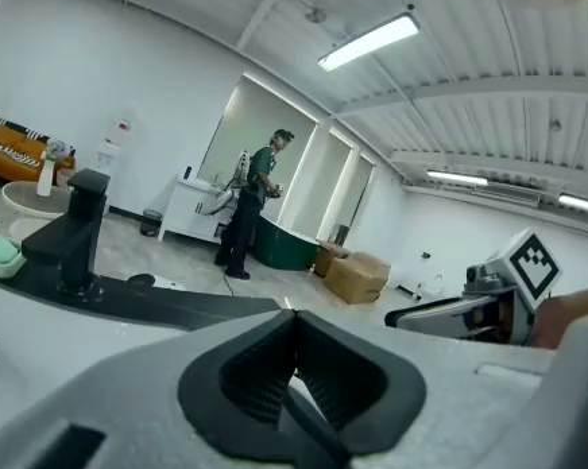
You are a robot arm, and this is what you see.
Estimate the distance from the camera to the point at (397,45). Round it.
1.4 m
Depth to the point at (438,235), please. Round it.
3.9 m
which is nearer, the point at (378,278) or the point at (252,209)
the point at (252,209)
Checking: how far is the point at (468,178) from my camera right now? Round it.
2.8 m
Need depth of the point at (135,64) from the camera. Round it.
1.6 m
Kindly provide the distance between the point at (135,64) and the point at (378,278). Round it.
4.4 m
